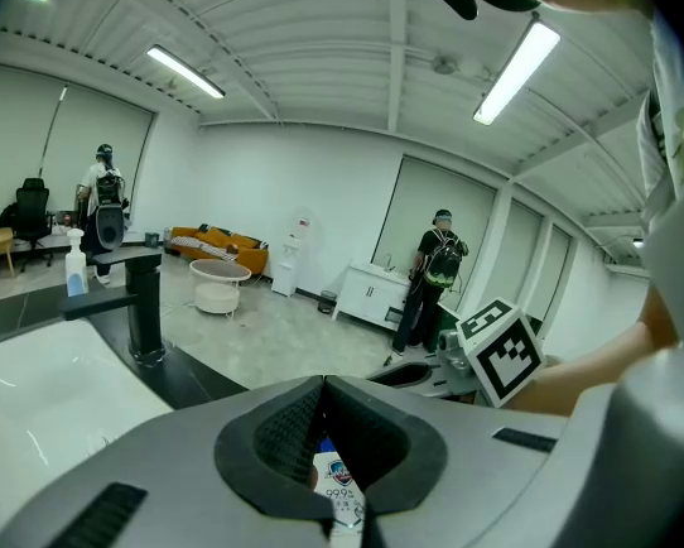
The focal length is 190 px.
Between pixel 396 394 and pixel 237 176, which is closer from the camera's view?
pixel 396 394

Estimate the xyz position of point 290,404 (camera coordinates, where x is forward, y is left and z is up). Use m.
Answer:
(0.069, 0.021, -0.056)

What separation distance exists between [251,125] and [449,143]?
3.56m

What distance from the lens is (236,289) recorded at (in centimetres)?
189.8

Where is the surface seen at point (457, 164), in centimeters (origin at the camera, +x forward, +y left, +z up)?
(268.7, -189.0, 177.4)

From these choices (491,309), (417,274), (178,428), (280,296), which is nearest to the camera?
(178,428)

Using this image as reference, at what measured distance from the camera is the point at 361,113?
253.3 cm

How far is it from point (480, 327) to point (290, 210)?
328.4 cm

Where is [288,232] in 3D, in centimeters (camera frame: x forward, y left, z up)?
(312.5, 89.9, 70.6)

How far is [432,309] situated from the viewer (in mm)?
2355

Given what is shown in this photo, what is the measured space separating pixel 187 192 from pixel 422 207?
4.77 m

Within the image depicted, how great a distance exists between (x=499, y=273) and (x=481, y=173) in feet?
5.51

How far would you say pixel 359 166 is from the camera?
2879 mm

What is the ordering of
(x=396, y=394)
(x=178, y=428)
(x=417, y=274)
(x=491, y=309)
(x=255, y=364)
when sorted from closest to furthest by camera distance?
(x=178, y=428)
(x=396, y=394)
(x=491, y=309)
(x=255, y=364)
(x=417, y=274)

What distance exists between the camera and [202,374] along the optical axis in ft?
0.81

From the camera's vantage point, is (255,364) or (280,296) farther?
(280,296)

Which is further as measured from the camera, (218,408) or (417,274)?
(417,274)

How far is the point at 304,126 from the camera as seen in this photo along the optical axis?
9.515 ft

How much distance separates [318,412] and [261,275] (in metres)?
3.47

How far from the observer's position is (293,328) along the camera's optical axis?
6.692 feet

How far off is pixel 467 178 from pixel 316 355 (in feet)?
11.50

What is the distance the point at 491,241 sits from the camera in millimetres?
2685

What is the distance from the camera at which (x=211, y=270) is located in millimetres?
1728
